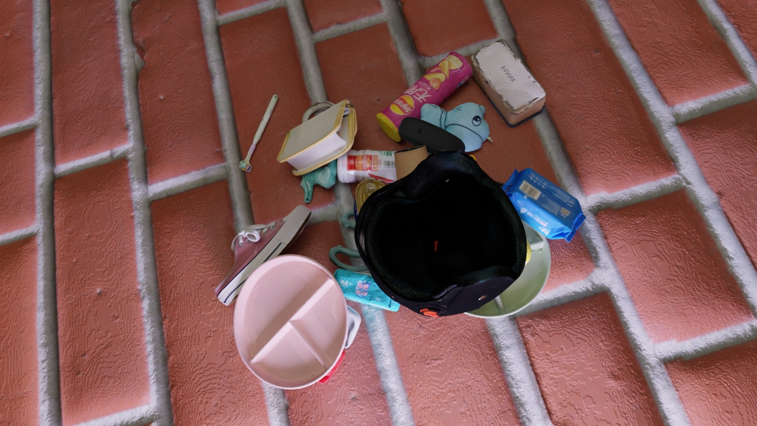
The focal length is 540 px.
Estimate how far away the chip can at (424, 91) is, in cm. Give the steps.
Edge pixels: (383, 132), (465, 58)
Physical size parallel to the image plane ≈ 22.5 cm
Size in pixels = sqrt((465 - 383)^2 + (132 - 58)^2) = 110 px
Depth = focal length * physical size / size in pixels = 540 * 22.5 / 110 = 110.5 cm
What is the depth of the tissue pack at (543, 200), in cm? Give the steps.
Edge pixels: (506, 181), (577, 229)
Physical size parallel to the image plane ≈ 15.7 cm
Size in pixels = sqrt((577 - 506)^2 + (229 - 181)^2) = 86 px
Depth = focal length * physical size / size in pixels = 540 * 15.7 / 86 = 98.6 cm
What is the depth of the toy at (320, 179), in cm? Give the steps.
Edge pixels: (335, 159), (305, 203)
Physical size parallel to the image plane ≈ 10.7 cm
Size in pixels = sqrt((335 - 305)^2 + (203 - 159)^2) = 53 px
Depth = focal length * physical size / size in pixels = 540 * 10.7 / 53 = 109.0 cm
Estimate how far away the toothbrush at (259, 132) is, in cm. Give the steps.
Edge pixels: (274, 94), (244, 171)
Physical size parallel to the image plane ≈ 17.9 cm
Size in pixels = sqrt((274 - 244)^2 + (171 - 94)^2) = 83 px
Depth = focal length * physical size / size in pixels = 540 * 17.9 / 83 = 116.5 cm
